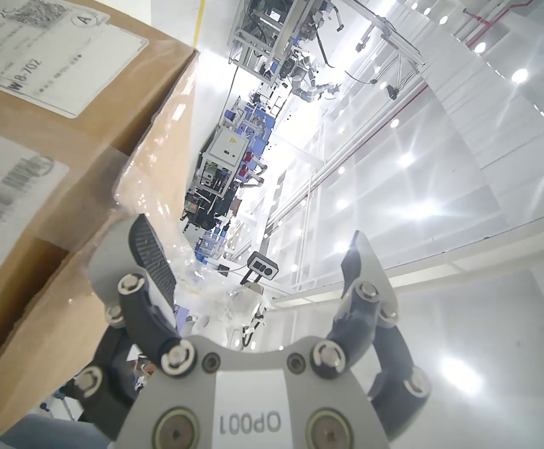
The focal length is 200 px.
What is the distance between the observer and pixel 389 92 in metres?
2.962

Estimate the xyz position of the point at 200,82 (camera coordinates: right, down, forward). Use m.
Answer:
(-0.739, -1.764, 2.540)

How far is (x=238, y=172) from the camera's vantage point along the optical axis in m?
5.170

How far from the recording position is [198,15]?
164.3cm

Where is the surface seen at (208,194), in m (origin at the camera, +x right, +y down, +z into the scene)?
(-1.337, -0.704, 5.418)

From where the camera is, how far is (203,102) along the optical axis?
3.071 meters

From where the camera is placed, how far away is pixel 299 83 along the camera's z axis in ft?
11.515

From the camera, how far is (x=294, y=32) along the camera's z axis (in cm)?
279.4

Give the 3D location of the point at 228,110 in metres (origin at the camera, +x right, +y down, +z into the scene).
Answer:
(-0.801, -2.915, 5.335)

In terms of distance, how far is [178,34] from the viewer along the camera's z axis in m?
1.526

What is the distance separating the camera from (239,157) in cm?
482.8

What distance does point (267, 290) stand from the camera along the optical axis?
1041.2cm
